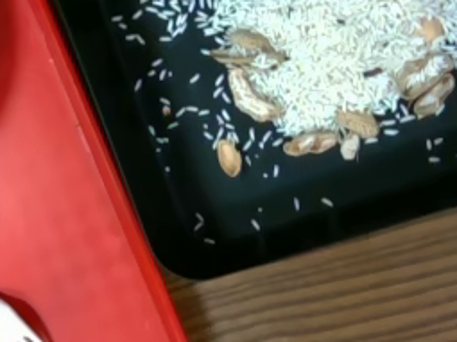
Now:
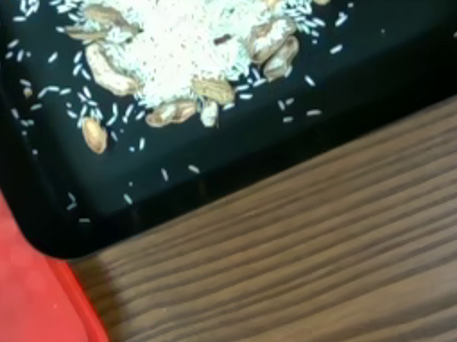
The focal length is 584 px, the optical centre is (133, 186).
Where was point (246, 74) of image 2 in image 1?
[393, 109]
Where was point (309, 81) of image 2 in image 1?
out of view
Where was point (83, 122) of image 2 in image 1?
[218, 144]
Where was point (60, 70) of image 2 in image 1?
[200, 92]
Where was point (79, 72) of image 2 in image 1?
[220, 95]
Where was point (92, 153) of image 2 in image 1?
[225, 175]
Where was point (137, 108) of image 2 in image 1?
[274, 135]
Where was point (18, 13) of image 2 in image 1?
[165, 33]
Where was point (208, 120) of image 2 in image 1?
[348, 153]
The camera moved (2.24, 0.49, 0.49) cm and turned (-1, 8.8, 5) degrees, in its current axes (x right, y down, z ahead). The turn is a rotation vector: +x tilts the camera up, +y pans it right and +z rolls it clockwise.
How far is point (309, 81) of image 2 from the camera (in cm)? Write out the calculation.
Match in image 1: out of view, so can't triangulate
Estimated depth ≈ 29.5 cm
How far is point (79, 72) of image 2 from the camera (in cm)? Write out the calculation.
Match in image 1: (220, 95)
Lens distortion: small
With the camera's turn undone = (220, 95) rotated by (1, -8.8, -5) degrees = (121, 82)
Parallax in x = 121 - 79 = 42 px
Pixels from centre = 121 - 133 = -12 px
Depth = (focal length · move right - pixels from centre · move ahead) / parallax = (584 · 2.24 - (-12) · 0.49) / 42 = (1308.16 - (-5.88)) / 42 = 1314.04 / 42 = 31.3 cm
